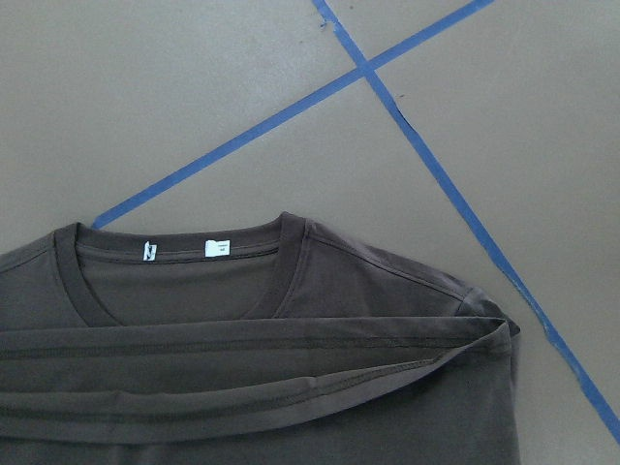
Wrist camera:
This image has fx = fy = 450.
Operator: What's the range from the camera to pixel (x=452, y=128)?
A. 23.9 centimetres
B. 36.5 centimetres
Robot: B
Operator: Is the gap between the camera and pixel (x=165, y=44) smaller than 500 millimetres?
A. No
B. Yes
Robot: B
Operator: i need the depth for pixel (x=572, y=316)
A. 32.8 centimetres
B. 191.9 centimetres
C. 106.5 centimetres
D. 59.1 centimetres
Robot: A
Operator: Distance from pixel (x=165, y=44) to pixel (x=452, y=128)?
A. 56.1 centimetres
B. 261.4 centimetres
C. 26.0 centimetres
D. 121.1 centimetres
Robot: C
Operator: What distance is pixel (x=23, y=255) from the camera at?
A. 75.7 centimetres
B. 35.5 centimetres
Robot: B
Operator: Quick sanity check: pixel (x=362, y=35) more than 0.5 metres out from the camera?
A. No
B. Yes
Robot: A
